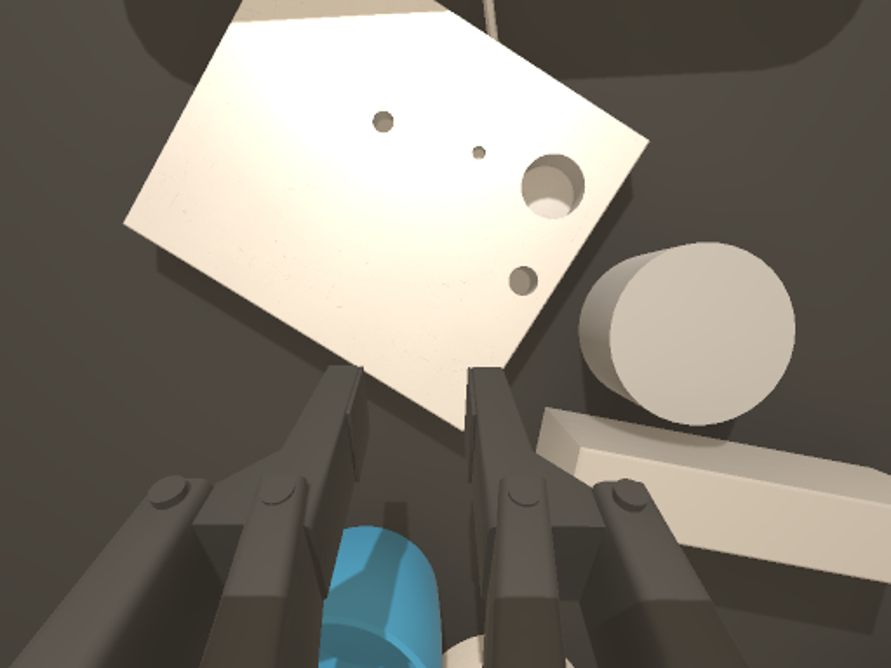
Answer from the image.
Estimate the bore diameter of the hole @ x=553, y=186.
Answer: 20 millimetres.
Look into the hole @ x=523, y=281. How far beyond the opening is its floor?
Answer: 13 millimetres.
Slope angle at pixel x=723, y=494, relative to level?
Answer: 0°.
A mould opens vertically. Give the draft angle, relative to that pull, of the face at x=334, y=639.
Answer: 90°.
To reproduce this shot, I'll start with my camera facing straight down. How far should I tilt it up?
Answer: 5°.
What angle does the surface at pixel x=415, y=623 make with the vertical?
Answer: 1°.
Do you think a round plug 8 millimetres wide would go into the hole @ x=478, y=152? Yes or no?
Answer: No.
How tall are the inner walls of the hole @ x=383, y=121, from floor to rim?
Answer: 6 millimetres.
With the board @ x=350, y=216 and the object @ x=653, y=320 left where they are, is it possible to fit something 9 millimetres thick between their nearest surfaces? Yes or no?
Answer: Yes.
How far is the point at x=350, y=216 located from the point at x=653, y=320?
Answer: 96 millimetres.
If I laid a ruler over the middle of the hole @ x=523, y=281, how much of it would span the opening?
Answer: 9 millimetres.
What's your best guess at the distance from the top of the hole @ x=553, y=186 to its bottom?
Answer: 12 millimetres.
